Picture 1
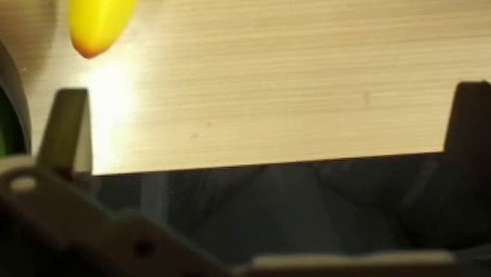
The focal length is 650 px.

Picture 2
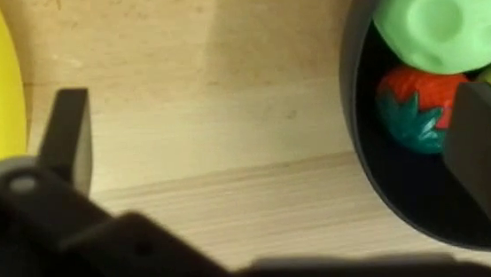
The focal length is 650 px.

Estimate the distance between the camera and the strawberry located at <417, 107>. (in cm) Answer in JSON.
{"answer_cm": 30.2}
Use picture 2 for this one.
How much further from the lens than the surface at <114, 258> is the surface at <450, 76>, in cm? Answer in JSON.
{"answer_cm": 21.6}
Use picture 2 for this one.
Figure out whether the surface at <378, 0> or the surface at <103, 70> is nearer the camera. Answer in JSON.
{"answer": "surface at <378, 0>"}
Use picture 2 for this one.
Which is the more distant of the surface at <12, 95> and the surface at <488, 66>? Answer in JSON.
{"answer": "surface at <488, 66>"}
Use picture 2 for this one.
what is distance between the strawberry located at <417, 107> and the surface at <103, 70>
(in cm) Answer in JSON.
{"answer_cm": 14.6}
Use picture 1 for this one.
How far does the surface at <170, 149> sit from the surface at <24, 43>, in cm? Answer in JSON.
{"answer_cm": 10.2}
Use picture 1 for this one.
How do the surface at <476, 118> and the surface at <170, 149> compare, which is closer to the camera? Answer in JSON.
{"answer": "surface at <476, 118>"}
